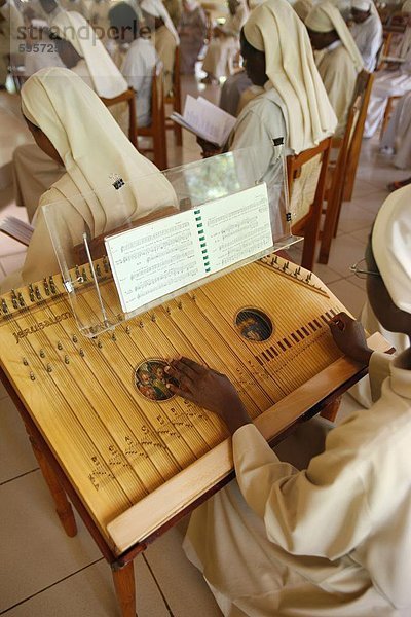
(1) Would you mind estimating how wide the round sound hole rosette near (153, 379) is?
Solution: 0.3 ft
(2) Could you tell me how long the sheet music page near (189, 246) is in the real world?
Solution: 1.2 ft
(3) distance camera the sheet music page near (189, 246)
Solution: 4.0 ft
